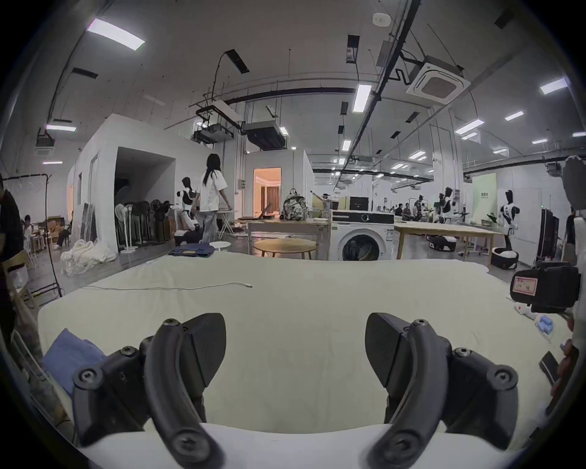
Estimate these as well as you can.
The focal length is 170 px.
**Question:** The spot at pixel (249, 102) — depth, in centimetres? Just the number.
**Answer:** 525

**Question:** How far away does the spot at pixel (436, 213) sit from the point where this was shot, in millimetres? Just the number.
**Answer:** 4160

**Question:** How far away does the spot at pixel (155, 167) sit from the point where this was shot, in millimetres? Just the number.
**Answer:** 4107

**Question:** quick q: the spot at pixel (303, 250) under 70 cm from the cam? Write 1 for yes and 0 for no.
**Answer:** 0

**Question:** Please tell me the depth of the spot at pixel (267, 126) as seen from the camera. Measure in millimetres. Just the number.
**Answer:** 4698

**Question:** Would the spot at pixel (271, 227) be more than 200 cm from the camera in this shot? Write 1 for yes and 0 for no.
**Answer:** 0

